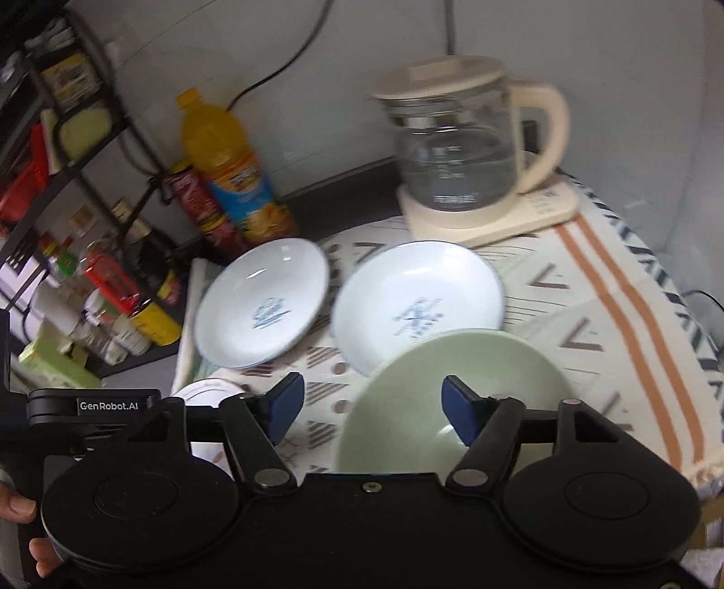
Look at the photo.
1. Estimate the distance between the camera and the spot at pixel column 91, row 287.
40.2cm.
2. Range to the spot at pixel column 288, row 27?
31.7cm.
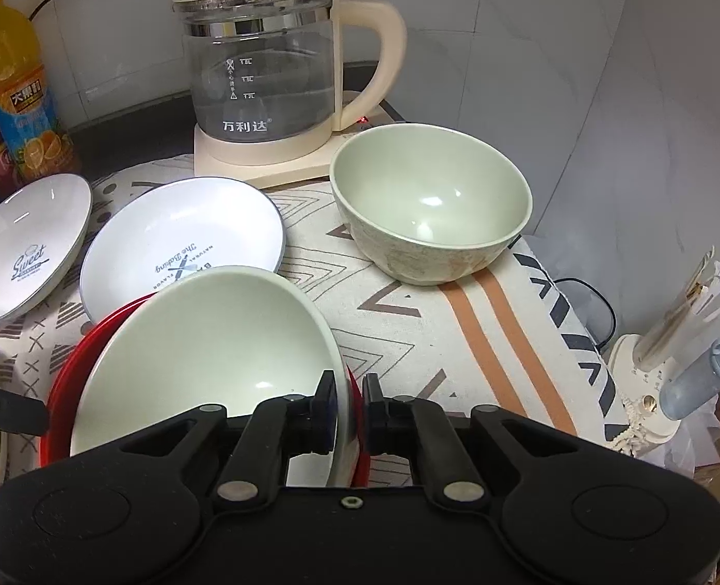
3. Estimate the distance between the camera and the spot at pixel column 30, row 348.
23.6cm.
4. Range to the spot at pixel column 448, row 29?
46.2cm.
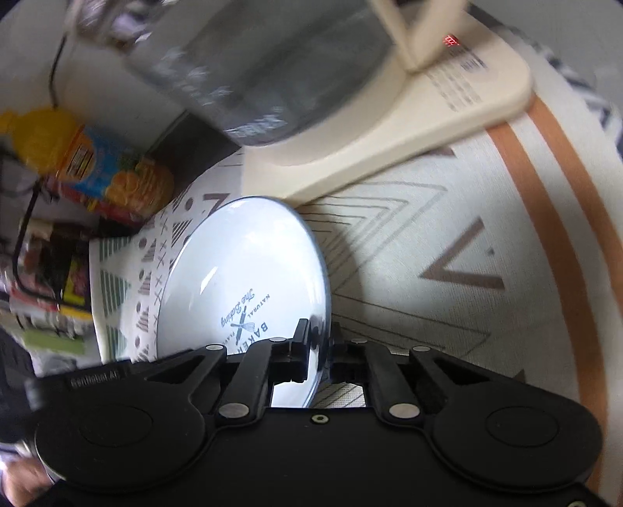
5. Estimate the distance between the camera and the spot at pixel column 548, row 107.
11.7cm.
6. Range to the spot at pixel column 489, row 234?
12.7cm.
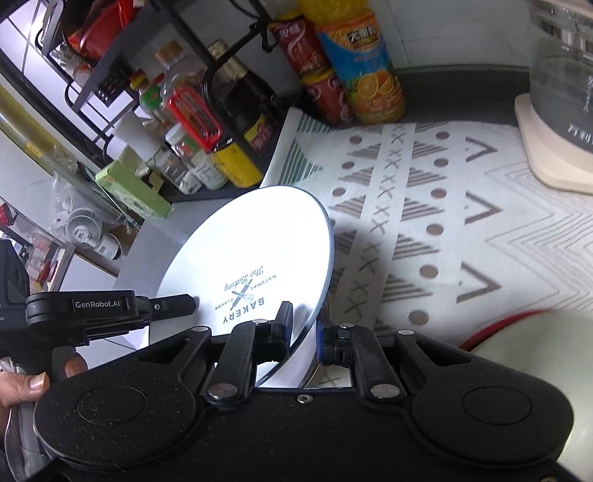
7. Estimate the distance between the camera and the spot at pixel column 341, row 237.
29.5cm.
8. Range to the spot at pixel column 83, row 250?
102.7cm.
